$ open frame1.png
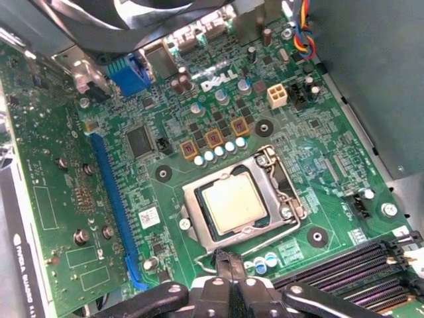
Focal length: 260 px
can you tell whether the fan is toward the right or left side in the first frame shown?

left

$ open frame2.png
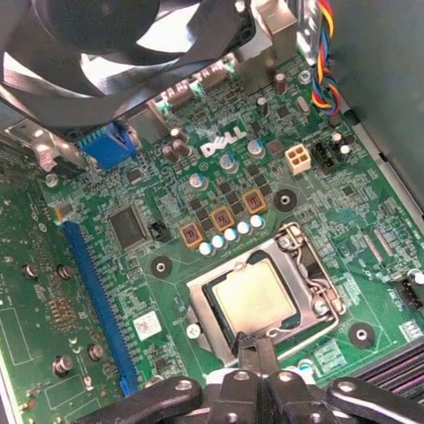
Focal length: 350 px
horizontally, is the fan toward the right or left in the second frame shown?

left

